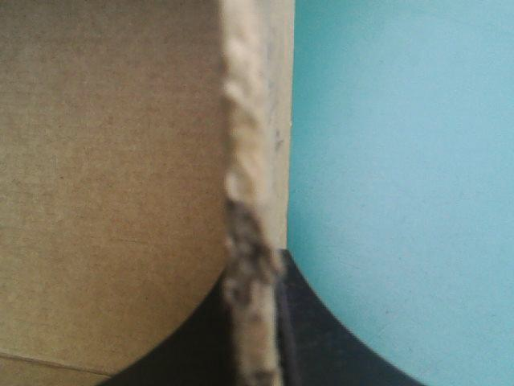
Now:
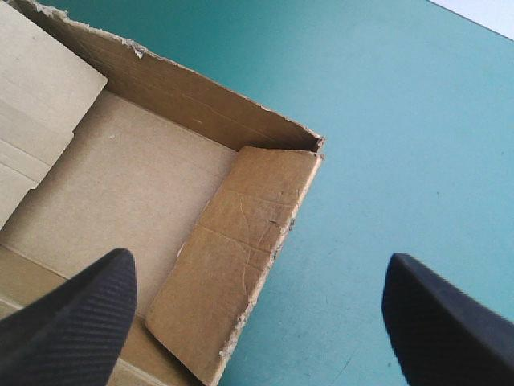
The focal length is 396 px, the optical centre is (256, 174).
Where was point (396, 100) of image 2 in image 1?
[455, 109]
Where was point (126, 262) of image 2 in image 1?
on the gripper
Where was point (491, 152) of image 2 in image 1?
out of view
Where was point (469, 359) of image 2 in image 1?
on the gripper
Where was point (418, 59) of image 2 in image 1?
[480, 52]
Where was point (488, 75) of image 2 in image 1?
out of view
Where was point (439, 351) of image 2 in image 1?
on the gripper
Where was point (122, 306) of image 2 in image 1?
on the gripper
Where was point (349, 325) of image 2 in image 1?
out of view
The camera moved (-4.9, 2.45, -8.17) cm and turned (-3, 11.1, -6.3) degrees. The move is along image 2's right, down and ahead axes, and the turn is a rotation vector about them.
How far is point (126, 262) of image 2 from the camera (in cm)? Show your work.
In image 1: it moves with the camera, so can't triangulate
Depth ≈ 11.3 cm
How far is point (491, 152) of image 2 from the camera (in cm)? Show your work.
In image 1: out of view, so can't triangulate
Depth ≈ 42.0 cm
